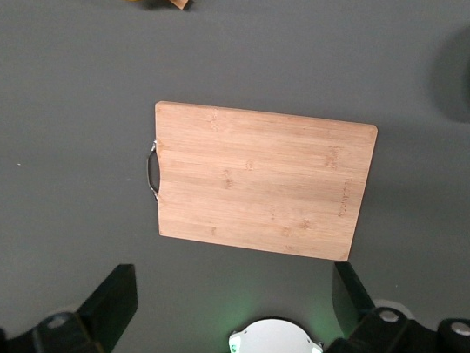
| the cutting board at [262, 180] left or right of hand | right |
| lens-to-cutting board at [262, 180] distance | 0.533m |
